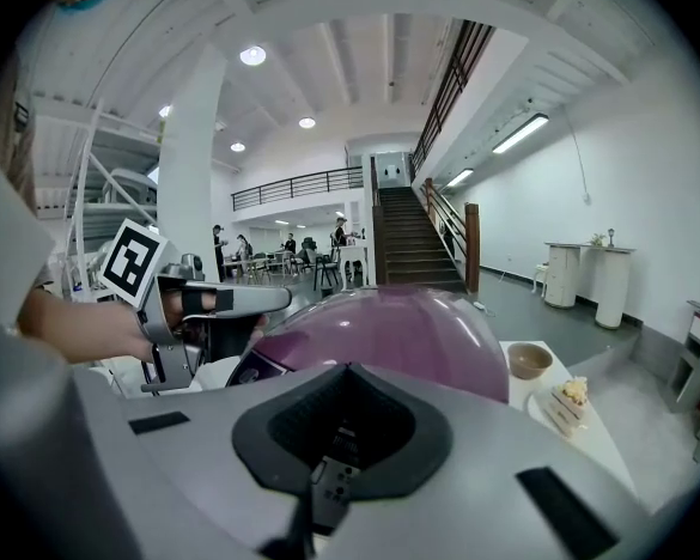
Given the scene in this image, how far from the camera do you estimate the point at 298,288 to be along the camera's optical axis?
3.537 metres

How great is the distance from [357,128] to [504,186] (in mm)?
5651

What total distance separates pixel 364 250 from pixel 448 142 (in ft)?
7.763

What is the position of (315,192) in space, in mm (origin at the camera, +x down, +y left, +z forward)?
(-3339, 1325, 6382)

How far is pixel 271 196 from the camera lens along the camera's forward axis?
21.359 ft

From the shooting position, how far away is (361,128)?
5600mm

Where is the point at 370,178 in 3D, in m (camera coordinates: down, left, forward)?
(-1.464, -0.292, 2.394)

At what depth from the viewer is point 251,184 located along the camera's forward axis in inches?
256.52

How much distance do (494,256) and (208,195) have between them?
479.2cm

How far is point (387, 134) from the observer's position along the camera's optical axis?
18.314 ft

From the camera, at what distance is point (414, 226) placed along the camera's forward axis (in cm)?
385.7

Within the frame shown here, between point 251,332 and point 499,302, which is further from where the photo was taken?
point 499,302

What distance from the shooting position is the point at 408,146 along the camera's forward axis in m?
6.043

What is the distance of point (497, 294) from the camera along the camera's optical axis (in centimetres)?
215.4

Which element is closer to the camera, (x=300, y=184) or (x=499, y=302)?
(x=499, y=302)

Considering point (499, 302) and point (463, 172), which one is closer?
point (499, 302)

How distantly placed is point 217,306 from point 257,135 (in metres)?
9.119

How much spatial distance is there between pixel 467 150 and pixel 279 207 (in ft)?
20.846

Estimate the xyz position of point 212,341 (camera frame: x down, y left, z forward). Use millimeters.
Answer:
(70, 156, 171)

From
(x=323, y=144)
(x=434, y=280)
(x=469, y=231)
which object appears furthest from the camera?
(x=323, y=144)

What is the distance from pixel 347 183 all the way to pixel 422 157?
2.931m

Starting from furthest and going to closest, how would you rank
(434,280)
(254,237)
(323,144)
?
(254,237)
(323,144)
(434,280)

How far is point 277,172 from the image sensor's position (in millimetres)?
6384
